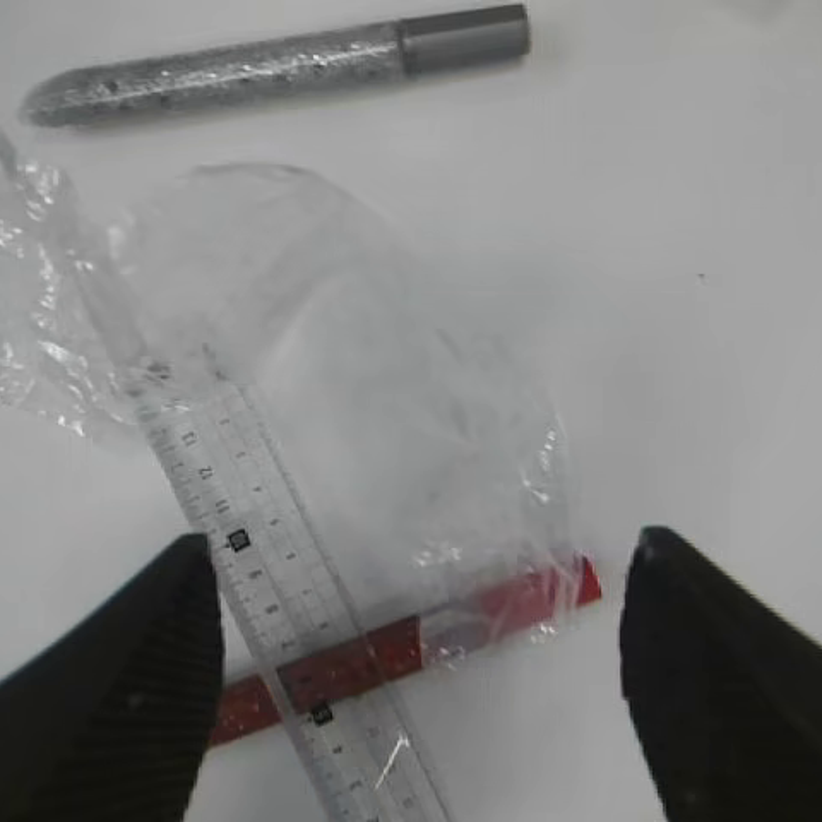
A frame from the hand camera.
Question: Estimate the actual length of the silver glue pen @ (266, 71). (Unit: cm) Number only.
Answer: 13.7

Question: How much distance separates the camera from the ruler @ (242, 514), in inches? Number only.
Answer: 9.0

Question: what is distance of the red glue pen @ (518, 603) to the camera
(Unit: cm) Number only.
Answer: 23.5

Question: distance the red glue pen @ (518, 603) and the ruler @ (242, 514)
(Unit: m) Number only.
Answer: 0.080

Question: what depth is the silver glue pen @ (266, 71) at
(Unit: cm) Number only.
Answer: 21.4

